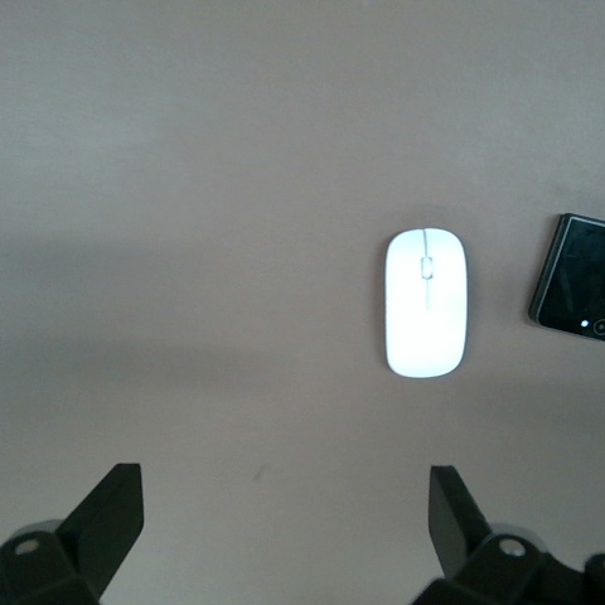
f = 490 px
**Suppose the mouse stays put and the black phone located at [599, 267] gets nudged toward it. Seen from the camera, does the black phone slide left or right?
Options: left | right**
left

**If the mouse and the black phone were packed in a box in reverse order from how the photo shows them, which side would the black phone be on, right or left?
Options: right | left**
left

